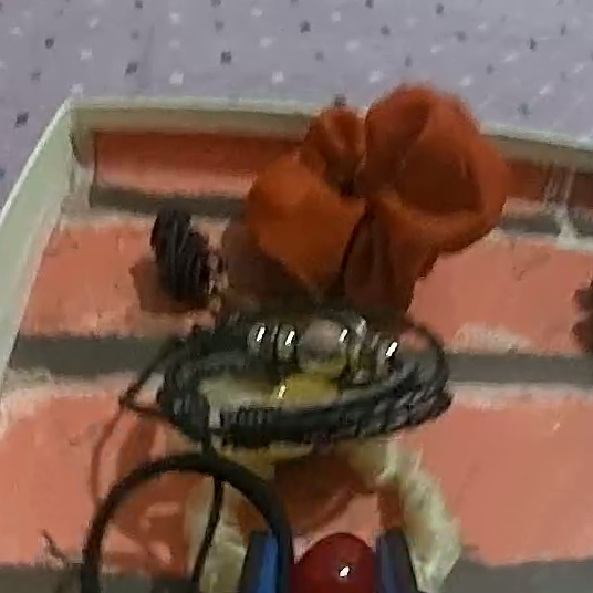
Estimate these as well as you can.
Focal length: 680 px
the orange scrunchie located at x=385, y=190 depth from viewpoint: 197 mm
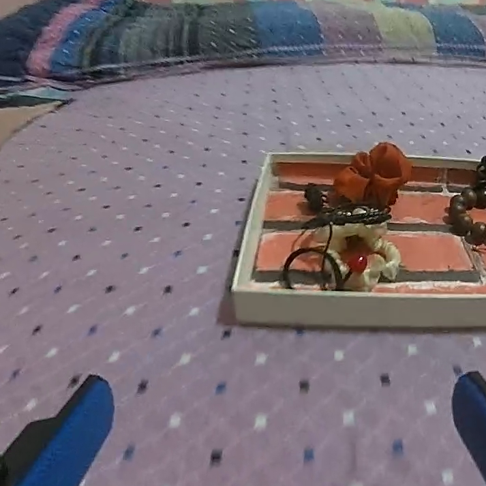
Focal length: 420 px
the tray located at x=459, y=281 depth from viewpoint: 341 mm
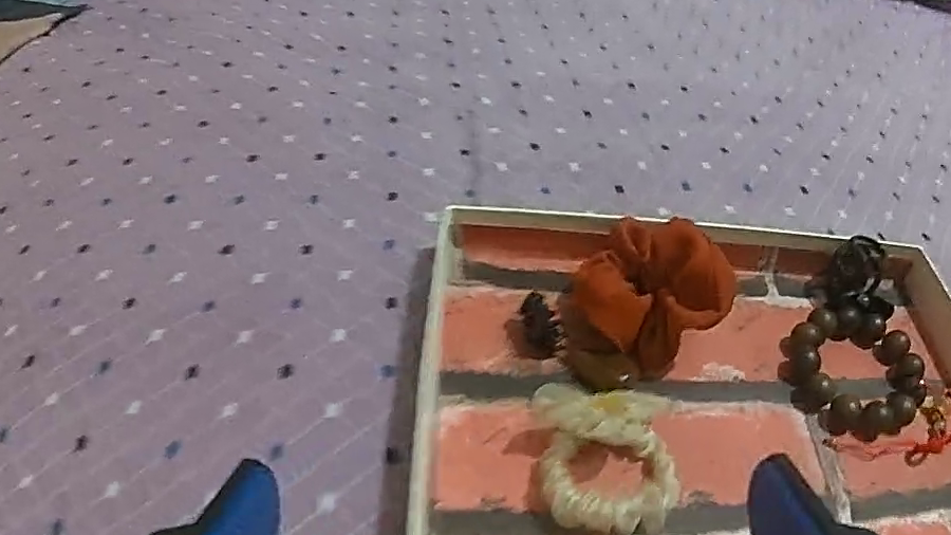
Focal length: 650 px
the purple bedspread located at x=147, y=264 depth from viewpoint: 370 mm
